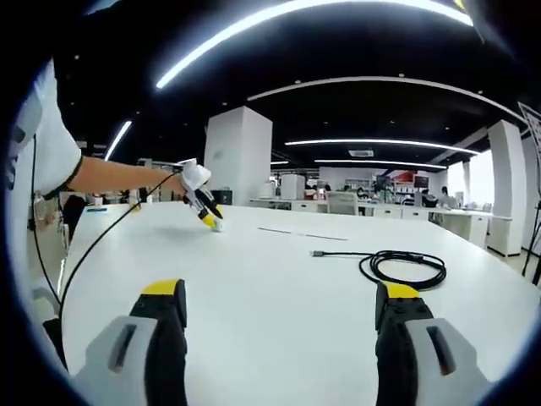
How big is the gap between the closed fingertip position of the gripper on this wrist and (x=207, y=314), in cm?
10.7

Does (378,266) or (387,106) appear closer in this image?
(378,266)

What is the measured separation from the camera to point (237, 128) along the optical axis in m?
3.248

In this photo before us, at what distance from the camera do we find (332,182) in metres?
5.738

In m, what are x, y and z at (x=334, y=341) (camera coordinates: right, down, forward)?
(0.048, 0.119, 0.120)

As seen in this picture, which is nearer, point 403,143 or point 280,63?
point 280,63

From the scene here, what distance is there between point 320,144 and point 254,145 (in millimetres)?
2400

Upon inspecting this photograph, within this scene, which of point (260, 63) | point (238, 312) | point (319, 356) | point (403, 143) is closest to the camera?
point (319, 356)

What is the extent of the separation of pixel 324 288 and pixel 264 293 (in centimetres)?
8.1

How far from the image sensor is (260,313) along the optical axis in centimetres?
16.5

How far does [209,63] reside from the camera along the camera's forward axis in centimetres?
189.0

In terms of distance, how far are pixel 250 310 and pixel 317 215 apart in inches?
35.64

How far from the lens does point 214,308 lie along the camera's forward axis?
16.5cm

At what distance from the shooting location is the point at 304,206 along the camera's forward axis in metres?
2.656

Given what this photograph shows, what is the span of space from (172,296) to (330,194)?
2261mm

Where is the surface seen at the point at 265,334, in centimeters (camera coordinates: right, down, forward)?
(-1.3, 11.6, 13.2)

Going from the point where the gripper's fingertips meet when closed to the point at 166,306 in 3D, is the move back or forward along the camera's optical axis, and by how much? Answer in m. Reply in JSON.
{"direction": "back", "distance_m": 0.060}

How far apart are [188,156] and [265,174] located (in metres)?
3.090

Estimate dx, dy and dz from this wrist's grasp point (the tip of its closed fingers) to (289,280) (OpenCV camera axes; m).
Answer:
(0.003, 0.053, 0.120)

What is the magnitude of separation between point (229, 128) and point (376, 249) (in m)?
3.642

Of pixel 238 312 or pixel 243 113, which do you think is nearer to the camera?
pixel 238 312

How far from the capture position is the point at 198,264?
277 millimetres

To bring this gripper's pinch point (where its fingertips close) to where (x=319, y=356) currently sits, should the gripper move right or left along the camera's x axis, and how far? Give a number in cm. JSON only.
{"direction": "right", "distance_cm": 2.0}

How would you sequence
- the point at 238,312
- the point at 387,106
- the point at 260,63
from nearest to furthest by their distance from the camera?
1. the point at 238,312
2. the point at 260,63
3. the point at 387,106

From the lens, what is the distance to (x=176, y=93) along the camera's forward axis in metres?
2.486

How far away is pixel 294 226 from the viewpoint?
0.682m

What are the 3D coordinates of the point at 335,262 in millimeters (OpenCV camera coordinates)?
(104, 105, 315)
